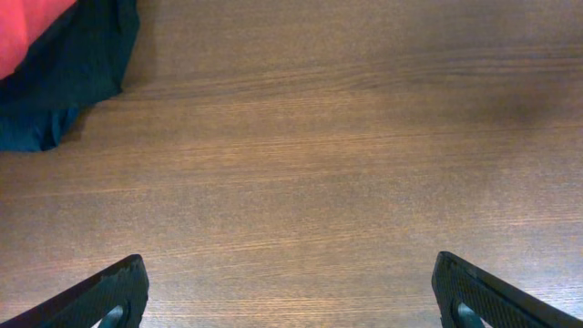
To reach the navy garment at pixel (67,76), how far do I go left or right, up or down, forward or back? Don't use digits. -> left by two hundred forty-three millimetres, up by eighteen millimetres, forward by two hundred fifty-four millimetres
